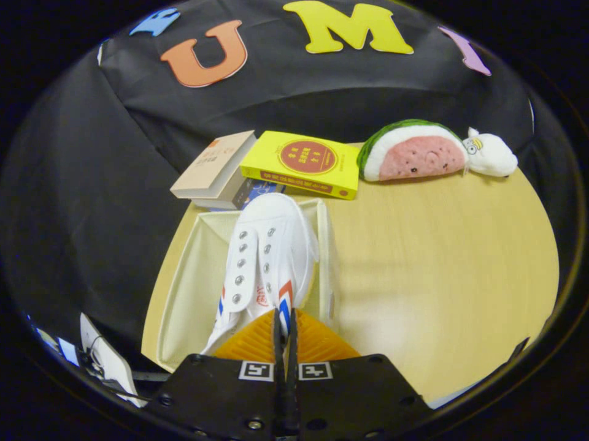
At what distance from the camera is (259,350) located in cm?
8.2

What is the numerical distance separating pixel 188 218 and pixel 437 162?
2.359 ft

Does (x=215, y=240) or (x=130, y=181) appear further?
(x=130, y=181)

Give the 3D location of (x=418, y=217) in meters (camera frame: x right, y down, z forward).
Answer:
(0.259, -0.010, 0.356)

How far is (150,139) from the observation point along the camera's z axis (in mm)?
622

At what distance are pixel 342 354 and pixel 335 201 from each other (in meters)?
0.389

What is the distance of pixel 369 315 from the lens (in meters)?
0.263

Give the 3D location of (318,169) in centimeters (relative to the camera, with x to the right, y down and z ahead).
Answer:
(5.3, -12.9, 41.9)

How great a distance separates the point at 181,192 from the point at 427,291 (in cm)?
58.7

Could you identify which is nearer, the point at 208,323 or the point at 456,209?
the point at 208,323

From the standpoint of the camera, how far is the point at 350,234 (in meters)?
0.375

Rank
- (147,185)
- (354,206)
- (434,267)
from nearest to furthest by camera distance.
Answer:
(434,267), (354,206), (147,185)

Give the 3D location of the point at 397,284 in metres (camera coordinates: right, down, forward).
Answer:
(0.175, 0.123, 0.284)

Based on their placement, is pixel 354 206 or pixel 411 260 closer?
pixel 411 260

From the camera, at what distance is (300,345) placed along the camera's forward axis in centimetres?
8.7

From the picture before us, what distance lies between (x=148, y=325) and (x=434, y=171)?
82.1cm

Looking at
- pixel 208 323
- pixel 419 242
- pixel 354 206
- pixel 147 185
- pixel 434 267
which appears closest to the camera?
pixel 208 323

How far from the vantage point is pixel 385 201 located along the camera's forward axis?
0.404m

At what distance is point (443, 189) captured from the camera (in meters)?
0.377

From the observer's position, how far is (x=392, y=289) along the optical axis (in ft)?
0.923

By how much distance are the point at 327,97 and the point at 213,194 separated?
0.482 m

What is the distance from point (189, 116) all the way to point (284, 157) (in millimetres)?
486

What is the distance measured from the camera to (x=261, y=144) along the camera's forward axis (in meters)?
0.461
